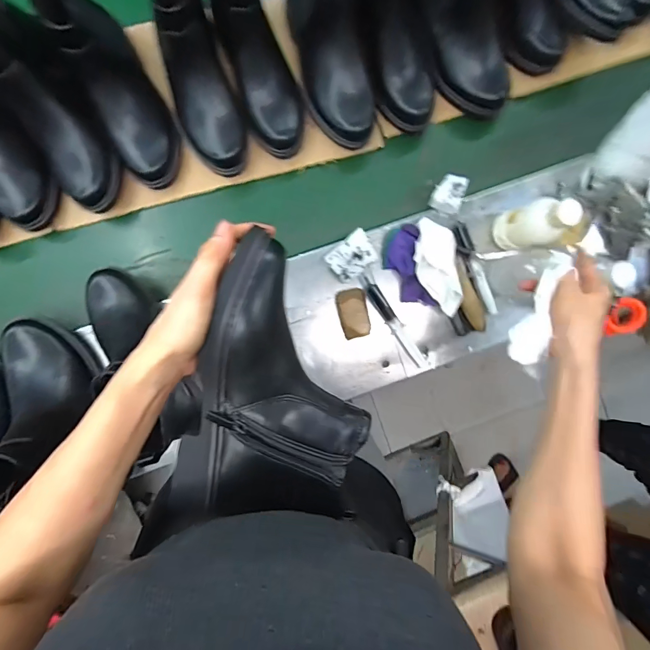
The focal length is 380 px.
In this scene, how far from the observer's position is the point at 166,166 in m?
0.547

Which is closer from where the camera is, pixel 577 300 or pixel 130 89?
pixel 577 300

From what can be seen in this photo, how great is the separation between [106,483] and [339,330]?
1.183 ft

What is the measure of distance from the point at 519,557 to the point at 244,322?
1.093ft

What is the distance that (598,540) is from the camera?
33.5cm

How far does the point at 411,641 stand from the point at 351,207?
2.039 ft

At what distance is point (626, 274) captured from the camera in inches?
18.46

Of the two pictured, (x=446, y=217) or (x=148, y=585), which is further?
(x=446, y=217)

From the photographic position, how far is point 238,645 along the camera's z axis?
186mm

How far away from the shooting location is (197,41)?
0.479m

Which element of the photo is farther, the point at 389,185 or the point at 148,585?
the point at 389,185

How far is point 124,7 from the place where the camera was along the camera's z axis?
0.733 m

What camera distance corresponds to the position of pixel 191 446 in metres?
0.310

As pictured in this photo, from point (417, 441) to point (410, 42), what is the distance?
1216 mm

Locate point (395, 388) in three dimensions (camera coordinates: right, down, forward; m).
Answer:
(0.255, 0.227, 1.375)

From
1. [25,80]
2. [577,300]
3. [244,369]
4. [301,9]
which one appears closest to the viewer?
[244,369]

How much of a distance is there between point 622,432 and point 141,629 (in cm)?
121.7

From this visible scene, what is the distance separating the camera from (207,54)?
0.490 metres

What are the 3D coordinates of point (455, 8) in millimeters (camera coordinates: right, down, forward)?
(182, -444, 536)

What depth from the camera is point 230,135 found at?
1.809 ft

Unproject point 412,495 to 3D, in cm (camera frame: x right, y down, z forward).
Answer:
(32.0, 62.5, 140.4)

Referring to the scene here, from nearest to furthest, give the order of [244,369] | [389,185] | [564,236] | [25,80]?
[244,369], [25,80], [564,236], [389,185]

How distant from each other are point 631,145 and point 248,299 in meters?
0.563
